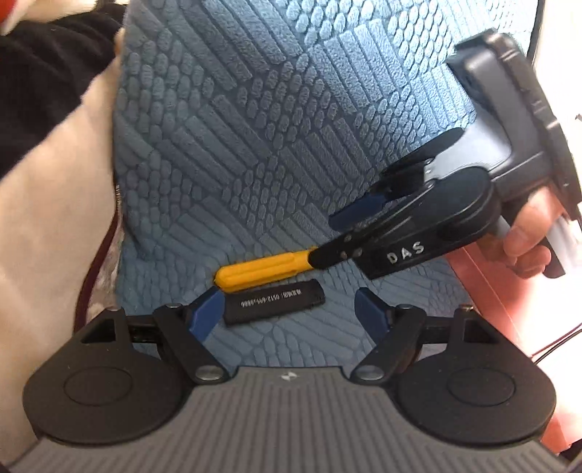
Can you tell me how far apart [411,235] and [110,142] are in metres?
0.179

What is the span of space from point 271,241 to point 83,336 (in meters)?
0.183

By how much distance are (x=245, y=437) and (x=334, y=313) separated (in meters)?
0.179

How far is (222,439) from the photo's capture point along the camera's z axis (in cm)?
3.9

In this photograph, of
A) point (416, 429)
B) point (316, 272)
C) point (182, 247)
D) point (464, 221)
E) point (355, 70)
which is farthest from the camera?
point (316, 272)

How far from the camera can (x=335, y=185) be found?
0.229 m

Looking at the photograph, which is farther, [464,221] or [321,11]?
[321,11]

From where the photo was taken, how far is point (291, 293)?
20.7 cm

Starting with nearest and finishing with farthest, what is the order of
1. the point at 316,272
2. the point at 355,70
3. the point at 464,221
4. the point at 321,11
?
1. the point at 464,221
2. the point at 321,11
3. the point at 355,70
4. the point at 316,272

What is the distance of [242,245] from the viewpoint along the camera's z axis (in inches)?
8.92

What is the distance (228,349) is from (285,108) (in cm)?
16.6

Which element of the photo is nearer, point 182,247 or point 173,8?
point 173,8

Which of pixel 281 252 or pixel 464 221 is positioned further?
pixel 281 252

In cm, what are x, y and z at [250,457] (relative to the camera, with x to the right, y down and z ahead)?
(-0.7, 4.1, 3.5)

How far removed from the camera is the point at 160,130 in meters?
0.148

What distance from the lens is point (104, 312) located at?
81mm

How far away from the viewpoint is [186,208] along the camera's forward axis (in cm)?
18.9

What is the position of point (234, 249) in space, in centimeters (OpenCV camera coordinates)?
(-4.6, 1.7, 22.3)

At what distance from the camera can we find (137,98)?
0.129 meters

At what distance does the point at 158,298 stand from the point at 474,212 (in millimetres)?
193

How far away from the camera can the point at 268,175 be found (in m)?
0.205

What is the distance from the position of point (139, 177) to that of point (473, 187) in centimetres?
19.6

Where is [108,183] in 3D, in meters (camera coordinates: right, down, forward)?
(-0.110, -0.028, 0.137)
